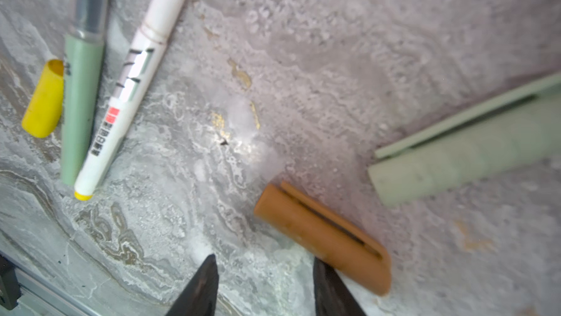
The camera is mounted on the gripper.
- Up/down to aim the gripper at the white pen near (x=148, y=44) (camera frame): Up
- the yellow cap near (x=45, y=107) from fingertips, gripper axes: Left by 10.2 centimeters / up by 5.8 centimeters / forward by 3.6 centimeters
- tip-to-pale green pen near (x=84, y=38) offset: Left by 6.7 centimeters / up by 8.6 centimeters / forward by 2.8 centimeters
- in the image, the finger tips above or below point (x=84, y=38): Below
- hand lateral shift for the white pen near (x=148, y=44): Left by 3.9 centimeters
